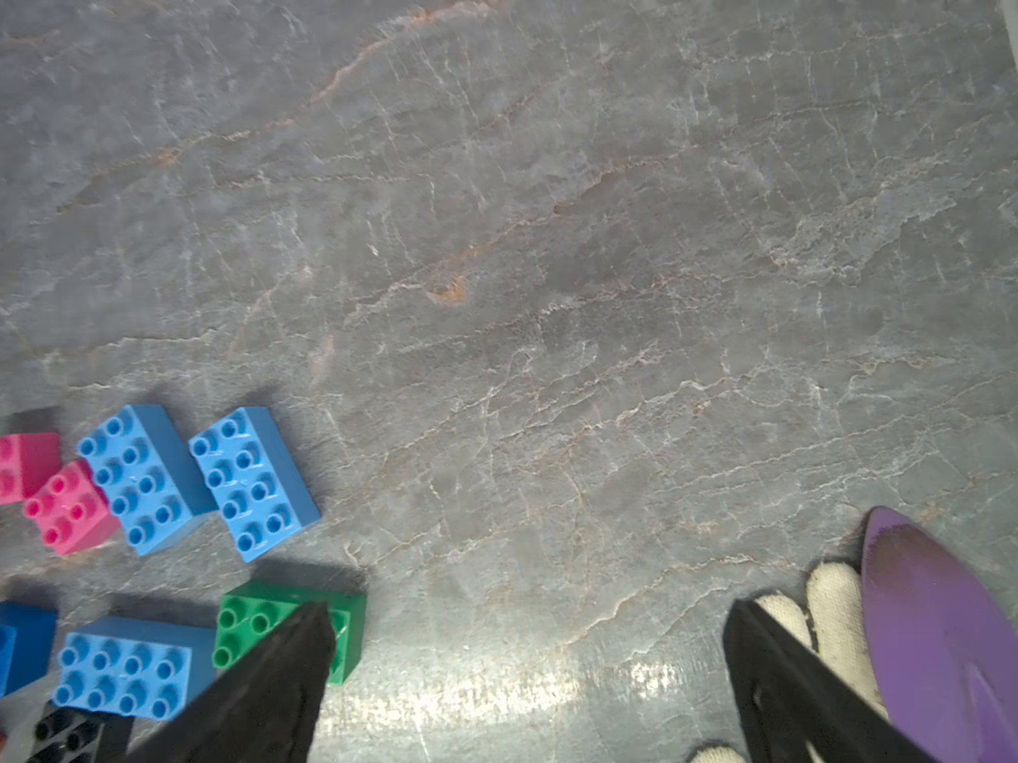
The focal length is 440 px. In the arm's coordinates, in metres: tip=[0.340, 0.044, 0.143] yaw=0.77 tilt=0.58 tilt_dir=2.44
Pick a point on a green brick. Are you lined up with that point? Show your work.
Green brick: at (247, 624)
Spot straight below the gripper: (542, 520)
Gap right in the image ≈ -0.140 m
Gap up in the image ≈ -0.045 m
Image right, in the arm's axes = (cos(yaw), sin(yaw)) = (cos(0.77), sin(0.77)) = (0.718, 0.696)
Image up, in the arm's axes = (-sin(yaw), cos(yaw)) = (-0.696, 0.718)
Move = gap right · image right + gap up · image up = -0.140 · (0.718, 0.696) + (-0.045) · (-0.696, 0.718) = (-0.069, -0.130) m
Target = tip + move = (0.340, 0.044) + (-0.069, -0.130) = (0.271, -0.086) m
Distance to move = √((-0.069)² + (-0.130)²) = 0.147 m
Lined up (within 0.02 m)? 0.147 ≥ 0.02, so no
